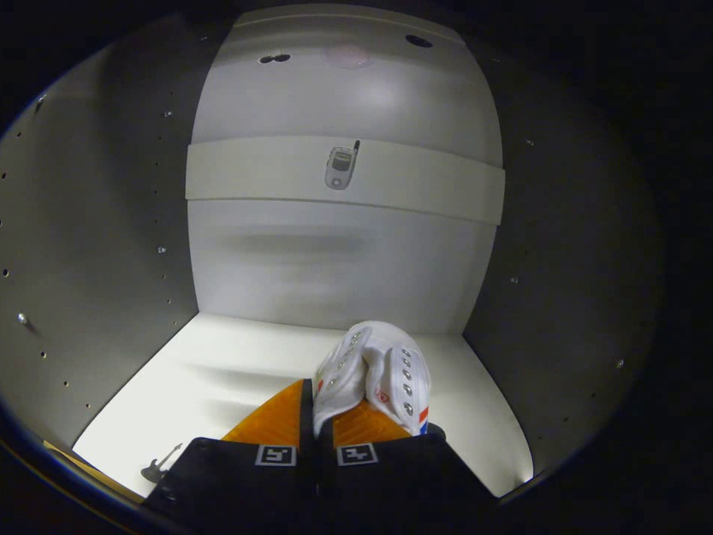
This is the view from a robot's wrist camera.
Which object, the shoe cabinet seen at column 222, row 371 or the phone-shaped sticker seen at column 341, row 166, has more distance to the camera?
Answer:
The phone-shaped sticker
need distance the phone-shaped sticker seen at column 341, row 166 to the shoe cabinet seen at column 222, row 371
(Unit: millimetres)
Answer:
246 millimetres
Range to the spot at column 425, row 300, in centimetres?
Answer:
27.7 centimetres
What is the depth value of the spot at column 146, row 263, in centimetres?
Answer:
15.8 centimetres
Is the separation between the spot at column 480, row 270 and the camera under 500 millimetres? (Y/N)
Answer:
Y
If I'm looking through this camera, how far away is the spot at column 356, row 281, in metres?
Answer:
0.262 metres
